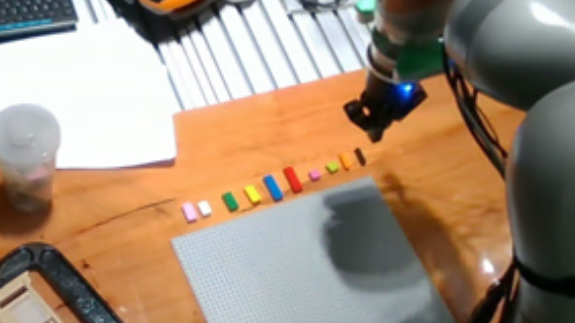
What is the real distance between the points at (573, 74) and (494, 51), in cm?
7.7
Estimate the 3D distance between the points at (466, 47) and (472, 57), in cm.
2.1
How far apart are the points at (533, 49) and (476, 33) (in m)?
0.061
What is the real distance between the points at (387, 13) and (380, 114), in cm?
20.9
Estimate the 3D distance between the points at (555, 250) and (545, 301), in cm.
7.5
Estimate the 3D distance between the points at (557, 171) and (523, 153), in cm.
3.9
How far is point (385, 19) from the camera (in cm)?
115.5
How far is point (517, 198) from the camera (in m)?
0.814
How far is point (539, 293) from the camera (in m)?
0.869
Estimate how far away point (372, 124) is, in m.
1.359
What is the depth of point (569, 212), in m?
0.778
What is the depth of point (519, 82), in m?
0.902
